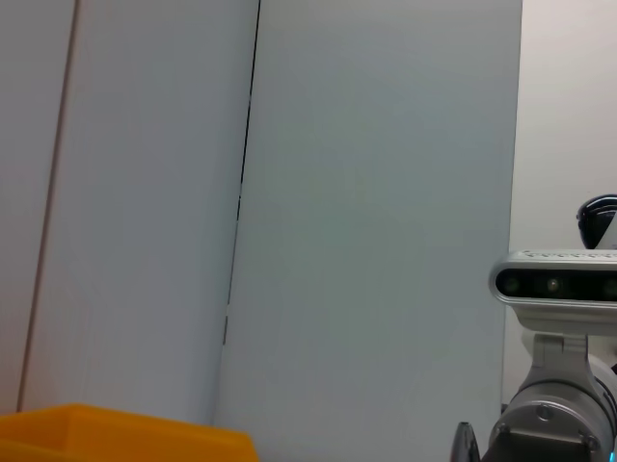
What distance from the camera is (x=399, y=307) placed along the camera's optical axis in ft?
2.655

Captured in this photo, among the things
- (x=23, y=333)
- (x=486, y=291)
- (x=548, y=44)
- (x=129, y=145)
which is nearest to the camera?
(x=23, y=333)

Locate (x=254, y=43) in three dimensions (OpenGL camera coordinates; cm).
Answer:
(-7.4, 29.9, -92.9)

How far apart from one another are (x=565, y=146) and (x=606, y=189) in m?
0.230

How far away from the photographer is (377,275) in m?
0.824

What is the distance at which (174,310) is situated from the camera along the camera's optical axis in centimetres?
74.3

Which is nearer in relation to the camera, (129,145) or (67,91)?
(67,91)

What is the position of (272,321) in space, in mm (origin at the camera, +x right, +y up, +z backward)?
(-43, -131, -865)

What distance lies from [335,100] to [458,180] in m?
0.218

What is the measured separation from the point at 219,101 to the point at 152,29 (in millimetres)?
172

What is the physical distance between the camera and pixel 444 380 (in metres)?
0.778

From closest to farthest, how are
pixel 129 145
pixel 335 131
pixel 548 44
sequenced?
pixel 129 145, pixel 335 131, pixel 548 44

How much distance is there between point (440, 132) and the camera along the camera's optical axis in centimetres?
82.1

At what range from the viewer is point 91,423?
1.732 feet

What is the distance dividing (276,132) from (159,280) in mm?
319

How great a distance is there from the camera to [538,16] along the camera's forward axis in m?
2.504

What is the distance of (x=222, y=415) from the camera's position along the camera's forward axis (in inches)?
34.15

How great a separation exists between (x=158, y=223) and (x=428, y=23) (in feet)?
1.570

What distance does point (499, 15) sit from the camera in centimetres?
81.8

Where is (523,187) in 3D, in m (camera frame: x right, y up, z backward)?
(0.913, 0.189, -2.431)

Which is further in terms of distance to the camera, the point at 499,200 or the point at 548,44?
the point at 548,44

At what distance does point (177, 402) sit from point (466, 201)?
46.7 centimetres

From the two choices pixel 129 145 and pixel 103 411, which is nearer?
pixel 103 411
